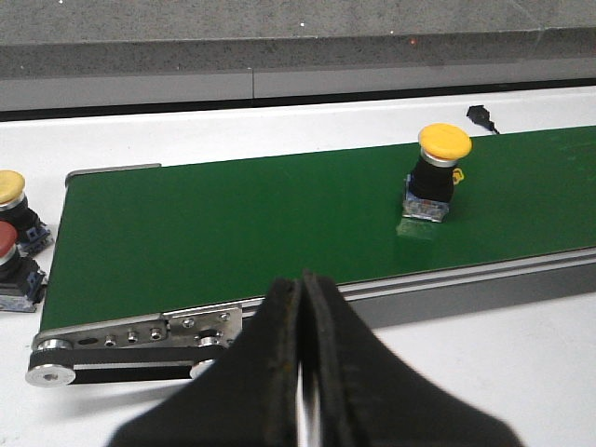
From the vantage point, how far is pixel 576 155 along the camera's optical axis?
1.512ft

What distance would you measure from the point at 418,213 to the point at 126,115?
0.385m

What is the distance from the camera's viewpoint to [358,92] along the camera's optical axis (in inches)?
24.59

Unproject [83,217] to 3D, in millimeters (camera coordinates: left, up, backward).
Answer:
(170, -10, -365)

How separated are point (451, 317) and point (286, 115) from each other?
0.323 metres

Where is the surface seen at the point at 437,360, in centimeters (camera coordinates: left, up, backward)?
(-11.2, -12.7, -37.6)

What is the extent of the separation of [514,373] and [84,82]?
532mm

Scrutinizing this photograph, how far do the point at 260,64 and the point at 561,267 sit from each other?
389 mm

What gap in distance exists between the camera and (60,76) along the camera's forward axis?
526 mm

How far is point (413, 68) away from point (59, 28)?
42.9 centimetres

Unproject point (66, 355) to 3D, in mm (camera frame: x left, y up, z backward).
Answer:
(142, -92, -284)

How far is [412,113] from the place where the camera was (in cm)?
61.6

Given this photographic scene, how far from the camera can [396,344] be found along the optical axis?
38.5cm

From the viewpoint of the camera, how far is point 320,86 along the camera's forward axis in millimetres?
604

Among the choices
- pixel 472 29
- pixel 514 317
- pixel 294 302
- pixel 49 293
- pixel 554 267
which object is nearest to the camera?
pixel 294 302

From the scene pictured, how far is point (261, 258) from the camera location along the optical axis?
0.347 metres

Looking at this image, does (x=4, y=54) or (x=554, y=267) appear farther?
(x=4, y=54)

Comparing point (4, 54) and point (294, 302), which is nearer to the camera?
point (294, 302)

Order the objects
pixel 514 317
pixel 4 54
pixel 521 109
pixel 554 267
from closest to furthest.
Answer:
1. pixel 554 267
2. pixel 514 317
3. pixel 4 54
4. pixel 521 109

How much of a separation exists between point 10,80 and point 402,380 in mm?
589

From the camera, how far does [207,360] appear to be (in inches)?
12.35

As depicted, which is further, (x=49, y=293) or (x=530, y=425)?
(x=530, y=425)

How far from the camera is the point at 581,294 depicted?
1.400 ft
